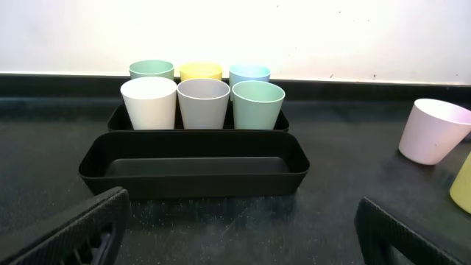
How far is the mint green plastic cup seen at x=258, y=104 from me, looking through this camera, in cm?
32.2 cm
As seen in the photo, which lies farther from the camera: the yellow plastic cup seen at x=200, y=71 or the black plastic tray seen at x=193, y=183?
The yellow plastic cup
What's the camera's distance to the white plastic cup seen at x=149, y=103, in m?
0.313 m
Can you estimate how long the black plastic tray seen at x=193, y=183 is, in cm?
25.7 cm
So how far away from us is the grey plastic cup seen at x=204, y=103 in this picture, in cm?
32.2 cm
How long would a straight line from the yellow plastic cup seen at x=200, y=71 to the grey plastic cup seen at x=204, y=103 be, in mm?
116 mm
